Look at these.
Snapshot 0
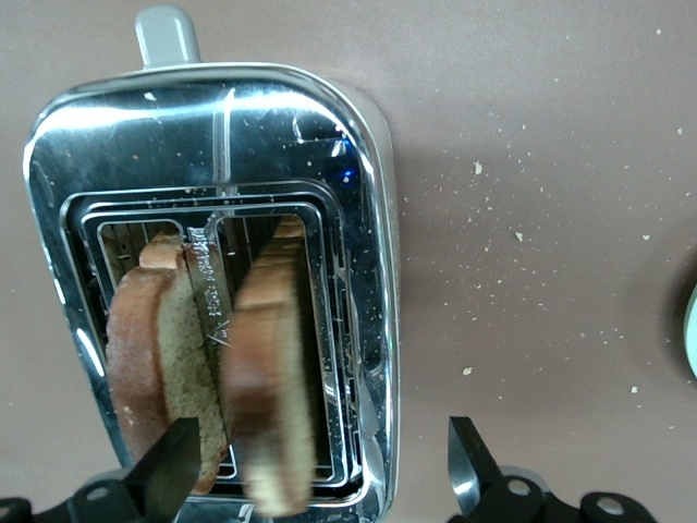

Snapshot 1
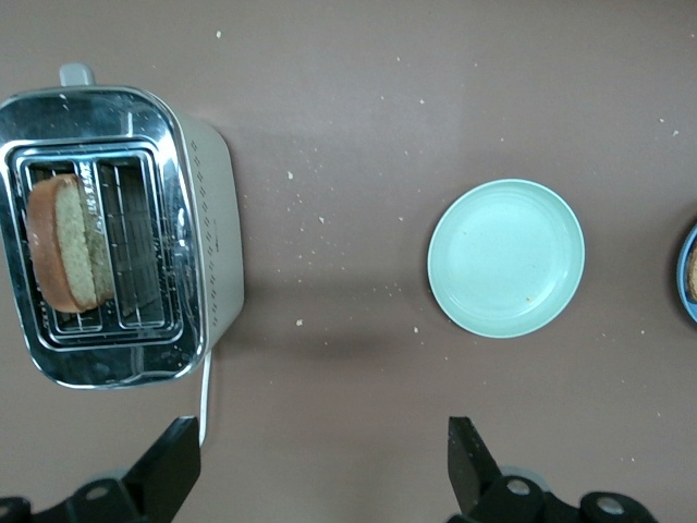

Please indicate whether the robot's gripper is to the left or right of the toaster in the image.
Right.
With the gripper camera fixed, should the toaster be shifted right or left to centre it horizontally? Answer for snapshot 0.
Right.
